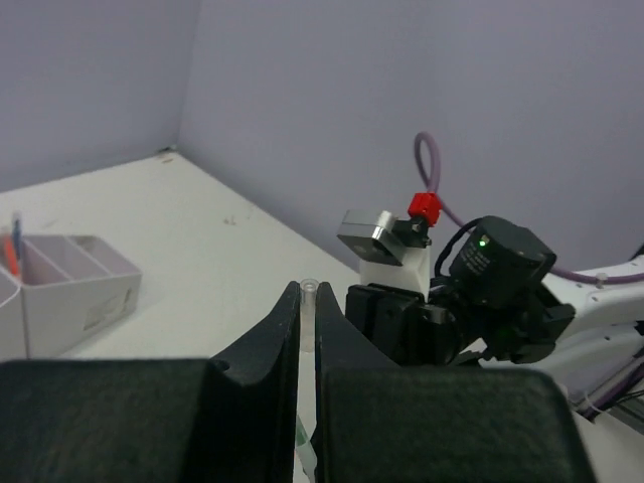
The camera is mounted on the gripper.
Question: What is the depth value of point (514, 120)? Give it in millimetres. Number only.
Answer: 613

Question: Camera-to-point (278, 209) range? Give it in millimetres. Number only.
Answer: 894

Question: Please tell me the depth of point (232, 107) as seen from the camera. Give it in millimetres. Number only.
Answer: 854

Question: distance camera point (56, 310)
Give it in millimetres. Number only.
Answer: 413

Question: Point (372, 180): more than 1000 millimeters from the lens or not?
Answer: No

